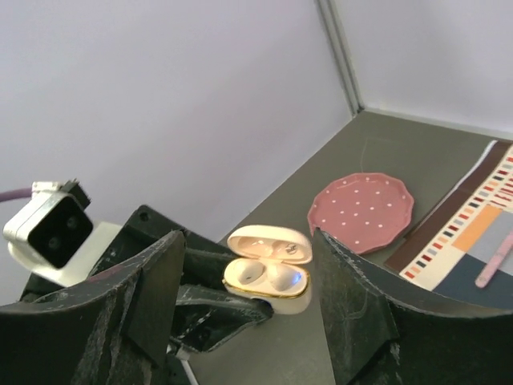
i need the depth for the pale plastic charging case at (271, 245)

18.9 centimetres

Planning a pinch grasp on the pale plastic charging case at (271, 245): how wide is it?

4.9 centimetres

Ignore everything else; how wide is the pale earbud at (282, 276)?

1.7 centimetres

